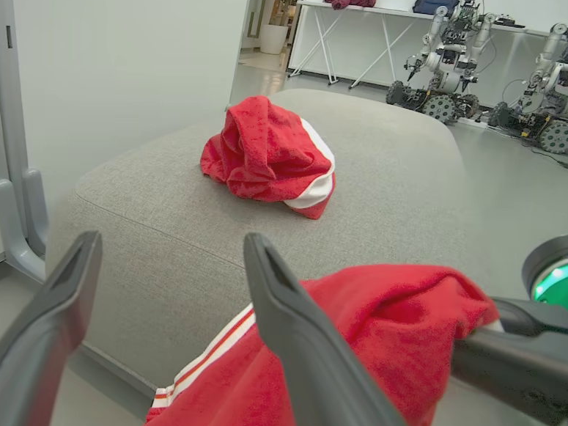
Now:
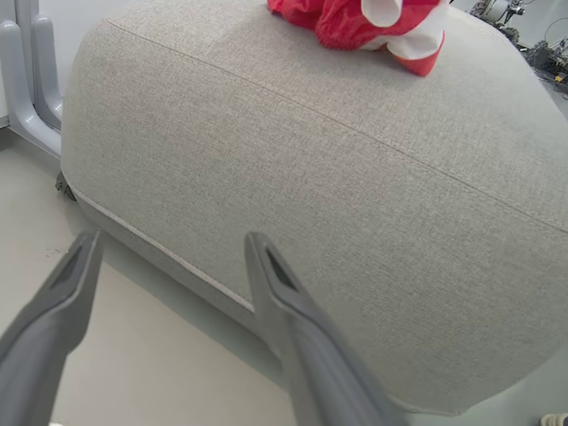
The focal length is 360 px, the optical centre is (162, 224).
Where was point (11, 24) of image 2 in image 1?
[5, 181]
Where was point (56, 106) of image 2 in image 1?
[47, 239]
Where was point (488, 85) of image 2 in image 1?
[386, 215]
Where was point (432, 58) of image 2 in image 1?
[322, 204]
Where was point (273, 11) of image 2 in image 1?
[204, 173]
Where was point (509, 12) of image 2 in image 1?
[463, 81]
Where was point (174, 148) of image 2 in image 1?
[131, 294]
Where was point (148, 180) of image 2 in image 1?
[115, 318]
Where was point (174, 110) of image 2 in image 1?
[128, 265]
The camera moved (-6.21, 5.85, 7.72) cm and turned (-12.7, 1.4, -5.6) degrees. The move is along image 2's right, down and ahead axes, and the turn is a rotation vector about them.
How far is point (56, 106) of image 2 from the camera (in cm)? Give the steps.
In image 1: (47, 239)
Lens distortion: small
With the camera's turn undone = (47, 239) rotated by (12.7, -1.4, 5.6) degrees = (38, 146)
Shift in y = 146 - 106 = 40 px
Pixels from centre = 146 - 224 = -78 px
Depth = (focal length * move down - pixels from centre * move ahead) / shift = (360 * 5.85 - (-78) * 7.72) / 40 = (2106 - (-602.16)) / 40 = 2708.16 / 40 = 67.7 cm
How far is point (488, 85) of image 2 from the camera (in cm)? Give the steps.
In image 1: (386, 215)
Lens distortion: too large to triangulate
Depth by eye ~ 34.0 cm
